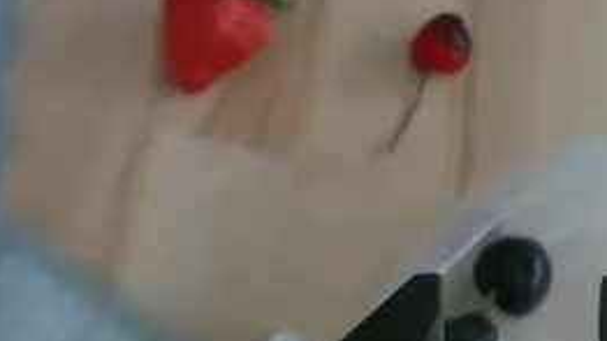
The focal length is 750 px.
> Is the spot at (601,49) more remote from the camera than the strawberry near (209,19)?
Yes.
> How much is the distance from the cherry near (441,45) to the strawberry near (209,19)?
About 0.077 meters.
> distance from camera to the spot at (580,258)?
Depth: 0.252 meters.
> depth from camera for the cherry near (441,45)
0.252 meters.
> Please report the distance between the lens and the spot at (596,175).
It's roughly 0.270 meters from the lens.
> Please report the distance between the lens and the spot at (367,107).
0.257 meters.
> Length of the straight line joining the spot at (367,107) and the spot at (580,258)?
Estimated: 0.091 meters.
> What's the range from the camera to the spot at (249,172)?
Depth: 0.239 meters.
